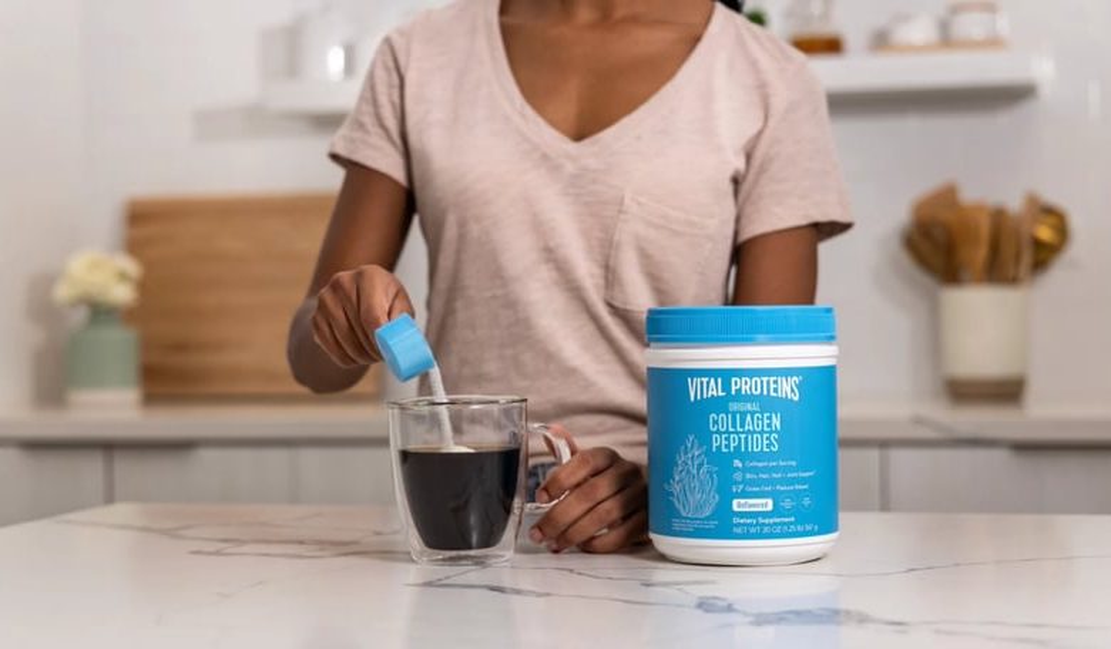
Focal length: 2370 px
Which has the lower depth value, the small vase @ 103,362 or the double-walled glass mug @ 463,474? double-walled glass mug
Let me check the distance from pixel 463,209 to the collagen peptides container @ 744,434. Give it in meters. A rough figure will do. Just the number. 0.5
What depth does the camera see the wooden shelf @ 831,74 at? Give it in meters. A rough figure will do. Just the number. 2.8
